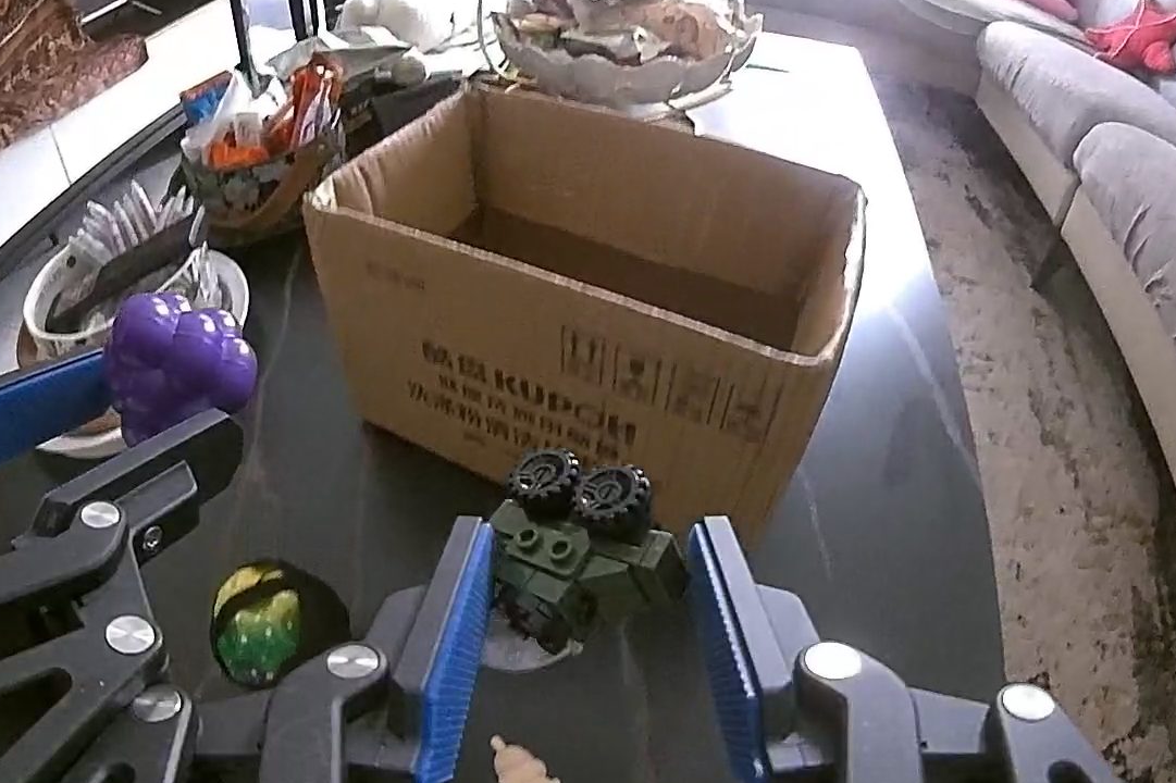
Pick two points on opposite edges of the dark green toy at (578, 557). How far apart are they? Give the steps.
Actual span ≈ 3.6 cm
Opposite edges: (533, 452), (607, 623)
Span in the image = √((607 − 533)² + (623 − 452)²) = 186 px
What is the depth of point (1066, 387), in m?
0.964
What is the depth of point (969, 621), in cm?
29.0
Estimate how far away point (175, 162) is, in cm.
151.9
